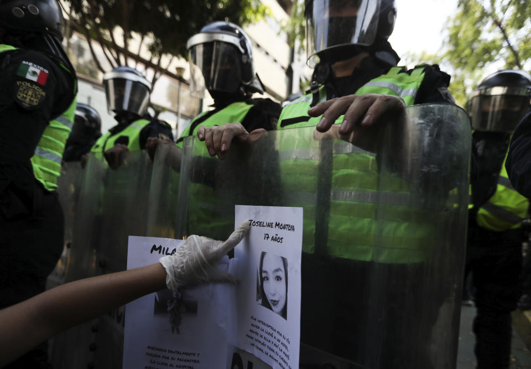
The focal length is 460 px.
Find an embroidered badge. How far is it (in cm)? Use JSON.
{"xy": [32, 72], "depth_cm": 118.9}
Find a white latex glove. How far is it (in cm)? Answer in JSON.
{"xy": [200, 259], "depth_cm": 74.3}
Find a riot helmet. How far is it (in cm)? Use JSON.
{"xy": [222, 61], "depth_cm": 173.9}
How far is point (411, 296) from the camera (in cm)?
63.8
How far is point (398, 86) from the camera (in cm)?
96.4
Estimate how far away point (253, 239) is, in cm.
75.9
